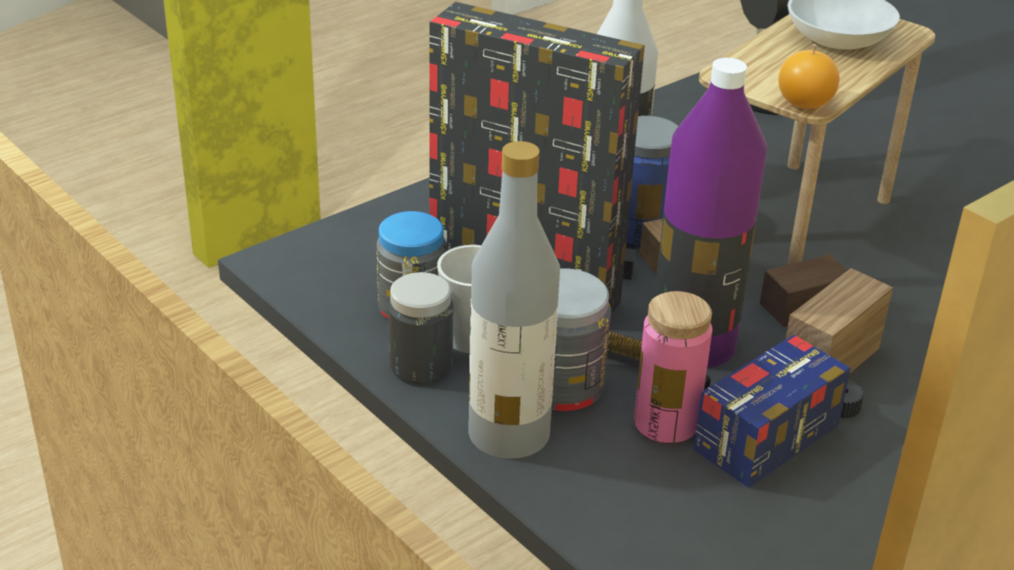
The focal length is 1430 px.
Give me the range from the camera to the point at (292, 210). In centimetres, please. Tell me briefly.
Roughly 291 centimeters.
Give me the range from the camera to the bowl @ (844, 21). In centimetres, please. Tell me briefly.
Its depth is about 159 centimeters.
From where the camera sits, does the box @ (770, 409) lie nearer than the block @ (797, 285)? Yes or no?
yes
